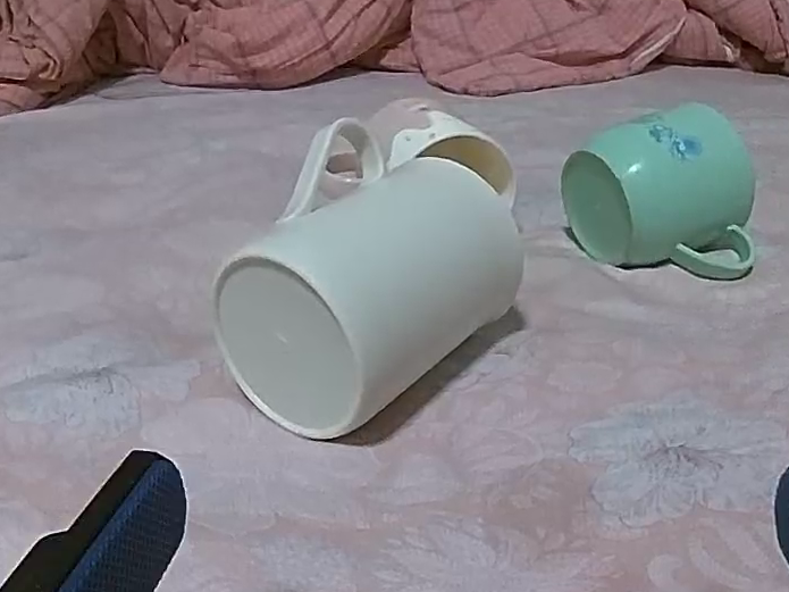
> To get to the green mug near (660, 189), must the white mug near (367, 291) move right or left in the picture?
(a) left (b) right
b
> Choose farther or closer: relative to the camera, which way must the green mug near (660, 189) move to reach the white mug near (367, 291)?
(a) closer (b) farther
a
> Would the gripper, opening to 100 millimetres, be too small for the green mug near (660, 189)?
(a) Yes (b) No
a
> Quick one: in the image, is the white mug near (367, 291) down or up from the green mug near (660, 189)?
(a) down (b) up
a
